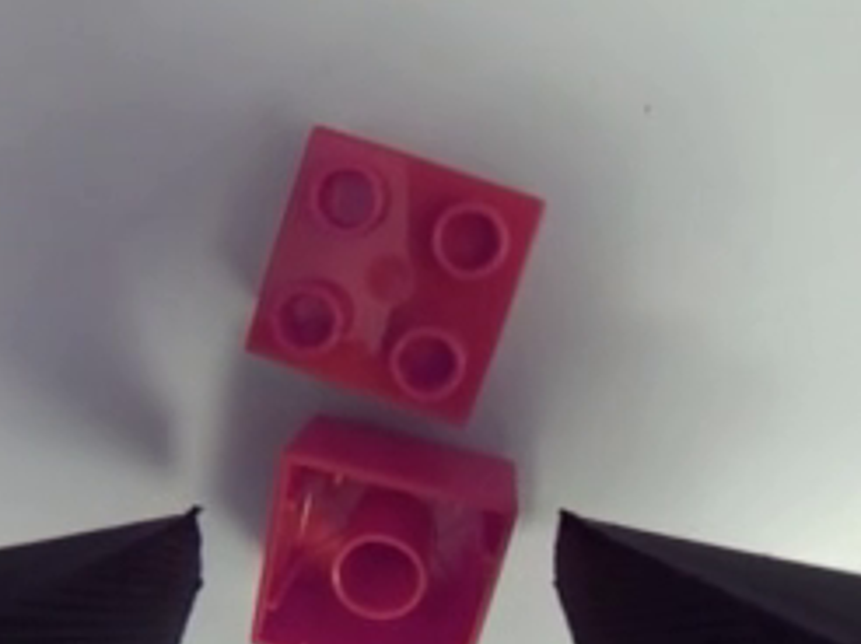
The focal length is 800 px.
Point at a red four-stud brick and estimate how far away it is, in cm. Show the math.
Position in the image: (393, 267)
Opposite edges: (274, 235), (505, 315)
Size in pixels = √((505 - 274)² + (315 - 235)²) = 244 px
Real size ≈ 3.1 cm
Distance from the camera = focal length · real size / size in pixels = 800 · 3.1 / 244 = 10.2 cm
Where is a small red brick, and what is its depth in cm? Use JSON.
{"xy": [390, 551], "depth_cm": 11.0}
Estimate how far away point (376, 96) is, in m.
0.12
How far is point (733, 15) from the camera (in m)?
0.11
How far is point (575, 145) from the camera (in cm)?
11.3
